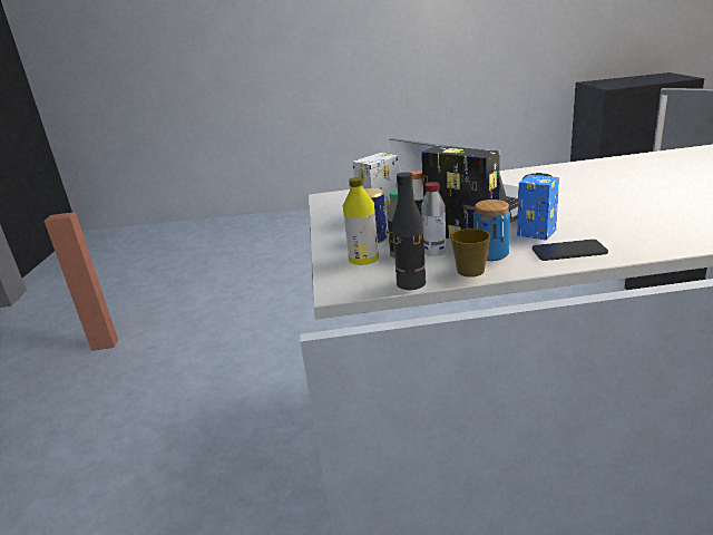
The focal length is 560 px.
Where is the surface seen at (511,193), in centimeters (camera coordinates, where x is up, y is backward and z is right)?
(20.6, -154.1, 43.1)

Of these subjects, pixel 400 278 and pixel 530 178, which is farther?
pixel 530 178

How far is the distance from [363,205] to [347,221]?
0.054 m

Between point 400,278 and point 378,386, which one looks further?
point 400,278

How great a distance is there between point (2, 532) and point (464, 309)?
1957mm

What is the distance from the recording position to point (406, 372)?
0.814 meters

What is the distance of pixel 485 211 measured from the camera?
115.2 centimetres

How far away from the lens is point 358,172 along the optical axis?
1.429m

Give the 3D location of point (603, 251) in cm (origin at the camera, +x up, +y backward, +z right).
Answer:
(3.4, -116.9, 52.0)

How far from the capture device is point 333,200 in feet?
5.517

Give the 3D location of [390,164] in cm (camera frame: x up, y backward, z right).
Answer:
(26.5, -142.9, 8.7)

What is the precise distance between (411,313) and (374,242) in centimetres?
146.3

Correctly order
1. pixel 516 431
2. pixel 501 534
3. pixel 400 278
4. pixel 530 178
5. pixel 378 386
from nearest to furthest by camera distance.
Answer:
pixel 378 386
pixel 516 431
pixel 501 534
pixel 400 278
pixel 530 178

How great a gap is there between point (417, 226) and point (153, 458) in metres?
1.421

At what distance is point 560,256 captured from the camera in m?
1.170

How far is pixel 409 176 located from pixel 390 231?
22.5 cm

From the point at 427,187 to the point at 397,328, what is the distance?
49.8 centimetres

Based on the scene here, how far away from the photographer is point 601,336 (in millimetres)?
818

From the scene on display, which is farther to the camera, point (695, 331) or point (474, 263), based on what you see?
point (474, 263)

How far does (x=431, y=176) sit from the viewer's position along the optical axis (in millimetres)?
1291

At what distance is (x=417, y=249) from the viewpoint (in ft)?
3.546

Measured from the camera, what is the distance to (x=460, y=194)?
125.8 cm

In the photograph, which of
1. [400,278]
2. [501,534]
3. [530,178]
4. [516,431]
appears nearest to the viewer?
[516,431]
